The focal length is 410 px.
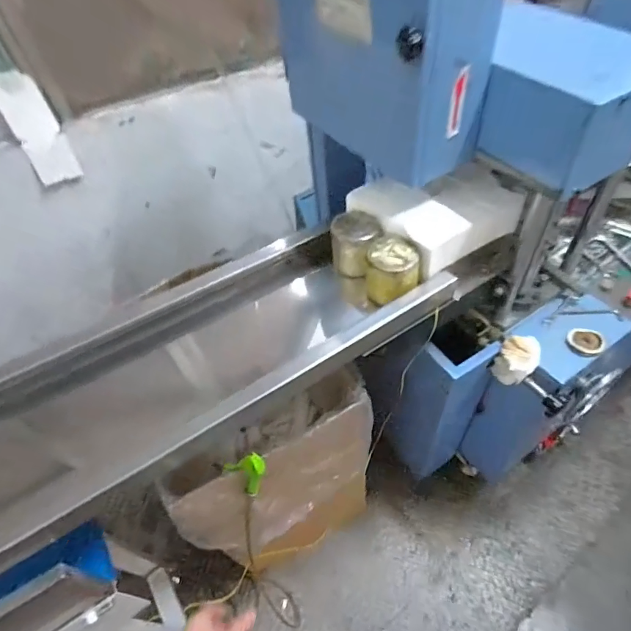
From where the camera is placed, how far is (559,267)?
1012mm

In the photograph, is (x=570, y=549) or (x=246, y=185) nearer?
(x=570, y=549)

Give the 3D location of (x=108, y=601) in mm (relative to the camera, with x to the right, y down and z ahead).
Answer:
(-342, 480, 681)

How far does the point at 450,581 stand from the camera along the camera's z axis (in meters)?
1.29

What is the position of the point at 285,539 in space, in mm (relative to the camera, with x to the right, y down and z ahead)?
(-101, 771, 1356)

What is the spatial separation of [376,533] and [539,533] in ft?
1.88

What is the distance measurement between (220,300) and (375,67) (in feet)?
1.66

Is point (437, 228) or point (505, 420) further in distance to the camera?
point (505, 420)

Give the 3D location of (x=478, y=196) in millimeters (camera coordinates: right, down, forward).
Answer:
(344, -244, 861)

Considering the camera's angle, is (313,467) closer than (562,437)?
Yes

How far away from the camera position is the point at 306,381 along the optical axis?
1.33 metres

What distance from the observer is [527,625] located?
45.67 inches

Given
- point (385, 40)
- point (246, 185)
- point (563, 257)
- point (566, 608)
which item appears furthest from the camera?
point (246, 185)

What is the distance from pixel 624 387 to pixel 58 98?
2.24 metres

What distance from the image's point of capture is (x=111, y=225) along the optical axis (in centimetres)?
153.3

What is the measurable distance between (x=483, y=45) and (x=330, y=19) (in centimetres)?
26.0

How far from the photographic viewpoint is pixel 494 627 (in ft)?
3.82

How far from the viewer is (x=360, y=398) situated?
2.790 feet

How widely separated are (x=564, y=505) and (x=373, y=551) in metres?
0.70

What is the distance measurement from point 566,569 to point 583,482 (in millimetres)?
308

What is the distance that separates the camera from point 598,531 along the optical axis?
126.6 cm

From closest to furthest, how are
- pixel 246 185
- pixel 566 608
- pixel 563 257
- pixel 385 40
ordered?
1. pixel 385 40
2. pixel 563 257
3. pixel 566 608
4. pixel 246 185

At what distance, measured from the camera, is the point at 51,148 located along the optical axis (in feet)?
4.28
